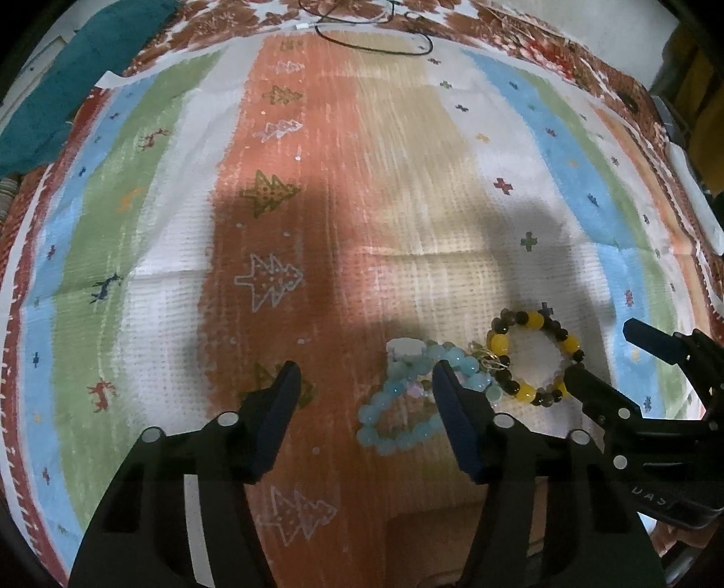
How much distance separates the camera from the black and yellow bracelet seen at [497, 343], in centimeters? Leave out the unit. 16.4
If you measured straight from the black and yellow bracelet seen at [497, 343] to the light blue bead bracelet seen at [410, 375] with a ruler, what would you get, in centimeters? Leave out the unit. 6.3
